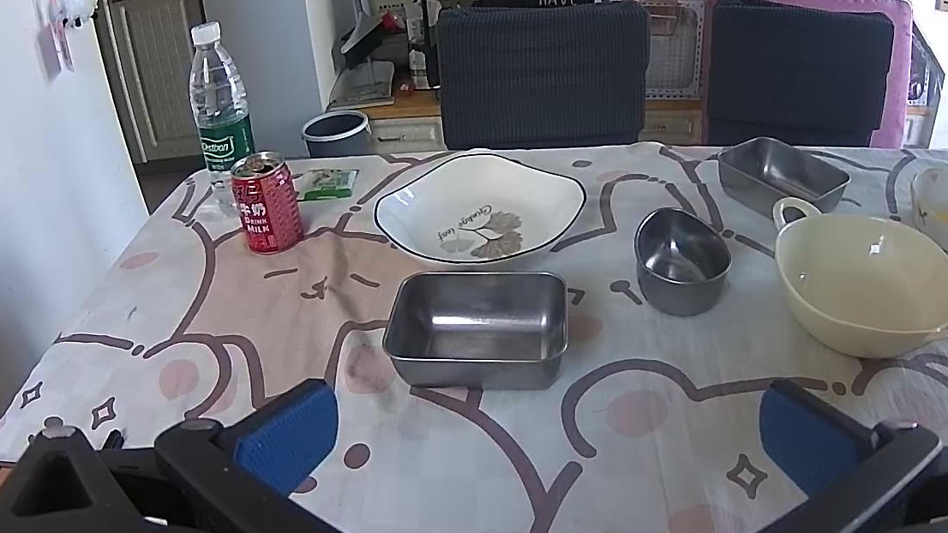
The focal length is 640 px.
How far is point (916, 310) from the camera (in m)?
0.521
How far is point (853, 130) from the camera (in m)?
1.237
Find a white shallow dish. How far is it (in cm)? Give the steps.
Location: (481, 218)
Edges: (382, 231), (579, 184)
Apparent span = sqrt((579 - 382)^2 + (231 - 184)^2) = 203 px
Actual span: about 22.7 cm
Depth = focal length * actual span / apparent span = 640 * 22.7 / 203 = 71.6 cm
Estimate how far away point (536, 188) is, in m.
0.735
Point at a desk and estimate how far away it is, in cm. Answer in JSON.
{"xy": [636, 434], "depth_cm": 43.7}
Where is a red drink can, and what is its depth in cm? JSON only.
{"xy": [266, 215], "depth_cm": 61.4}
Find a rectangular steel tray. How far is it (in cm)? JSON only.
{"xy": [477, 329], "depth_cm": 53.6}
